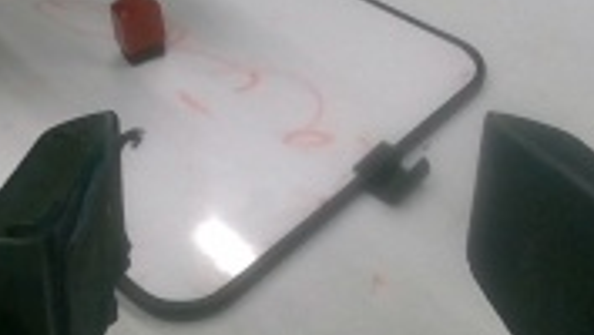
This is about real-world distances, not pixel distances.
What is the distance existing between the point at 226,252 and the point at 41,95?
99mm

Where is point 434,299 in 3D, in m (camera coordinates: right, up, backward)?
(0.038, -0.037, -0.208)

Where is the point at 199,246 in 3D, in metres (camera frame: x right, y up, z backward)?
(-0.029, -0.023, -0.215)

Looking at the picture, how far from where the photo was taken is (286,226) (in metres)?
0.221

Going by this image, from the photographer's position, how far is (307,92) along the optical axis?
263mm

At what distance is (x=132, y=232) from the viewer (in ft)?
0.713

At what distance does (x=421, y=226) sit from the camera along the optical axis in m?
0.226

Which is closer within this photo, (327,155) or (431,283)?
(431,283)

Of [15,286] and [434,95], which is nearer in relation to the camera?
[15,286]

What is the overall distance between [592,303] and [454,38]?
0.706ft

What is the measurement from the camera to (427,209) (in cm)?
23.1

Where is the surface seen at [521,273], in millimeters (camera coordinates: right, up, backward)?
(29, -14, -97)

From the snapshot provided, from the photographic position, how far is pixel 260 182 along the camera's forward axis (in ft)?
0.762

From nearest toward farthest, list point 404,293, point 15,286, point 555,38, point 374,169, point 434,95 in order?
point 15,286, point 404,293, point 374,169, point 434,95, point 555,38

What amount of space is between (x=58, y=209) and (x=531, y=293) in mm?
59

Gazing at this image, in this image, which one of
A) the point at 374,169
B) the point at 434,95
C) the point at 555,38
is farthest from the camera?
the point at 555,38

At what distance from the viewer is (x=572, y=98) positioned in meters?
0.269

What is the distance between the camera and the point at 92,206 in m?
0.083

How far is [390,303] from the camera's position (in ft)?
0.678

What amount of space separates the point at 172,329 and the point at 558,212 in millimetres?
132

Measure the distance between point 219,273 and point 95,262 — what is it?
12.5 cm

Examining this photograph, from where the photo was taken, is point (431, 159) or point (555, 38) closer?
point (431, 159)

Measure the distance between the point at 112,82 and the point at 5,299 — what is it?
0.202 metres
